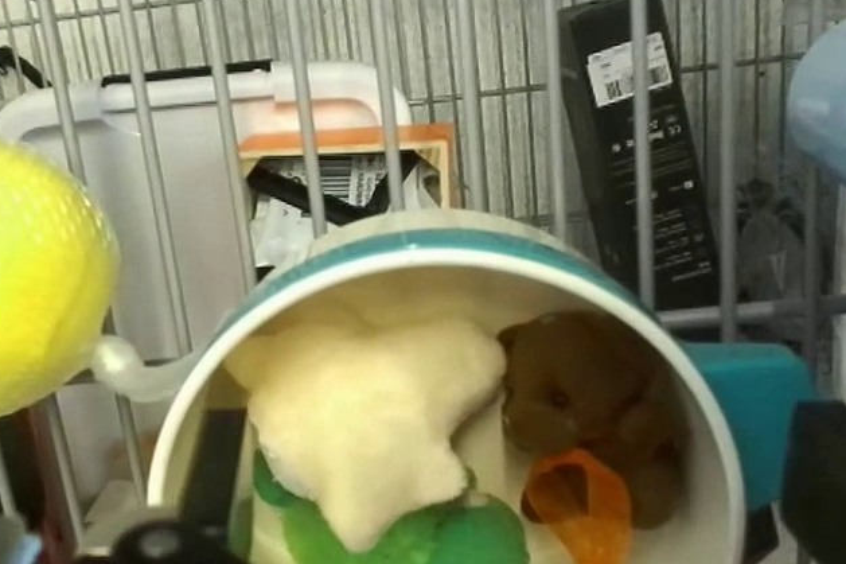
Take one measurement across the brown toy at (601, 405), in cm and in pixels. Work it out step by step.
True span ≈ 5.0 cm
Endpoints: (502, 345), (685, 457)
Span in pixels = √((685 - 502)² + (457 - 345)²) = 215 px
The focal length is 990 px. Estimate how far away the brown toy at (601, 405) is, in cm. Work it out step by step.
Depth = focal length × true span / span in pixels = 990 × 5.0 / 215 = 23.0 cm
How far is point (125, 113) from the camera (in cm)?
64.5
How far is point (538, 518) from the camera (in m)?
0.25
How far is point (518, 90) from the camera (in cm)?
83.3
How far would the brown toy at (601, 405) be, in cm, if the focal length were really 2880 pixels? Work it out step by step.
Depth = focal length × true span / span in pixels = 2880 × 5.0 / 215 = 67.0 cm
